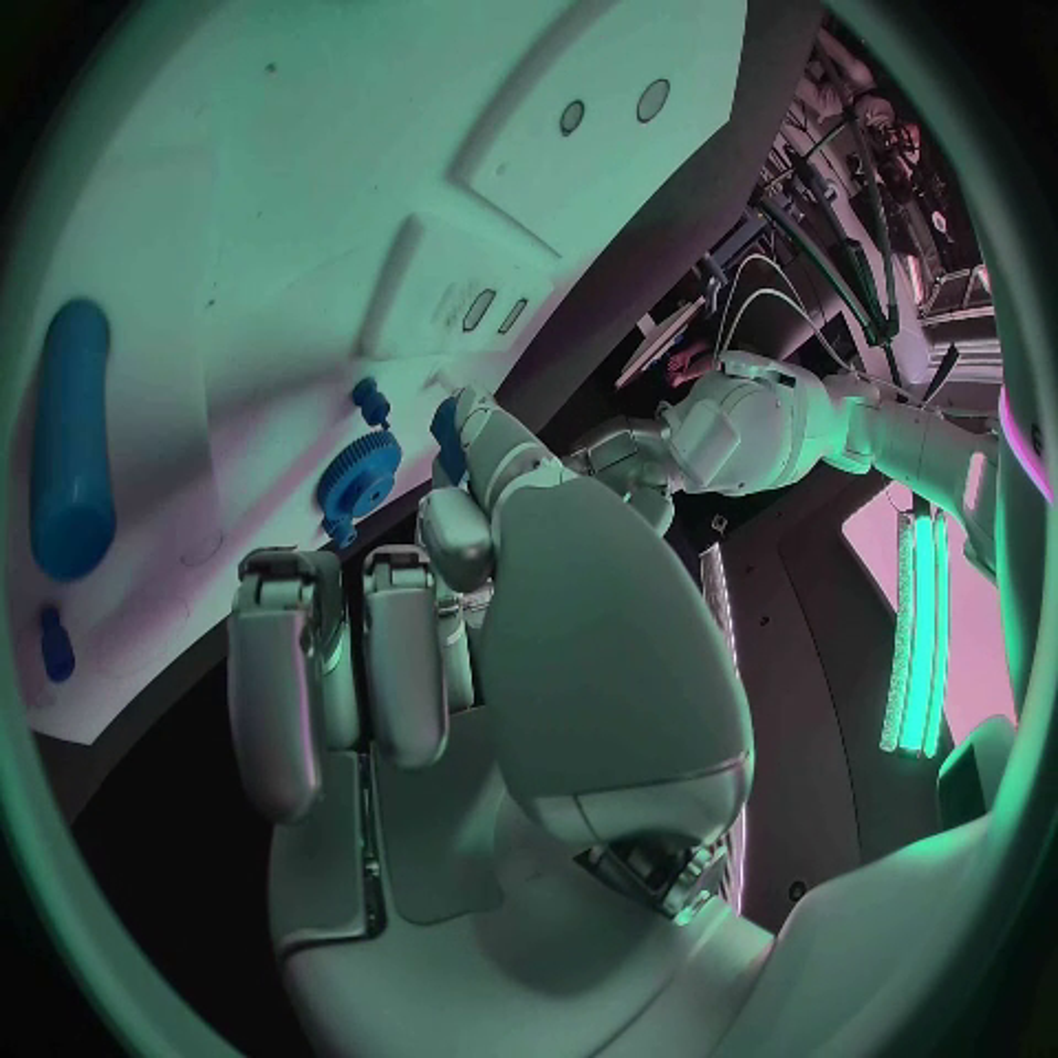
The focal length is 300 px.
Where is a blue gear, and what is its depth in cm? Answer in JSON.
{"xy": [358, 479], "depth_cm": 15.7}
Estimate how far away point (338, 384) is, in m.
0.107
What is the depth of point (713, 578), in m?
2.467
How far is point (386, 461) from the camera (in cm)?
17.1
